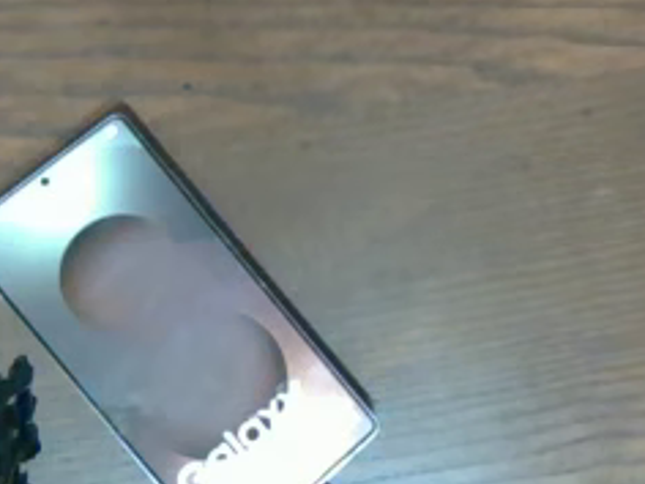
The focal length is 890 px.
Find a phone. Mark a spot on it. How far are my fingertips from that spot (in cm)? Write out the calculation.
Where the fingertips would meet: at (427, 438), depth ≈ 9.5 cm
Phone: at (140, 291), depth ≈ 34.2 cm
Forward = object depth - fingertip depth = 34.2 - 9.5 = 24.7 cm
Right of the fingertips ≈ -11.3 cm
Down from the fingertips ≈ 3.1 cm
Total distance = √(forward² + right² + down²) = √(24.7² + (-11.3)² + 3.1²) = 27.3 cm
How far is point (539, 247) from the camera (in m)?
0.387
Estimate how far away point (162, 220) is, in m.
0.347
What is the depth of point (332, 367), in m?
0.353
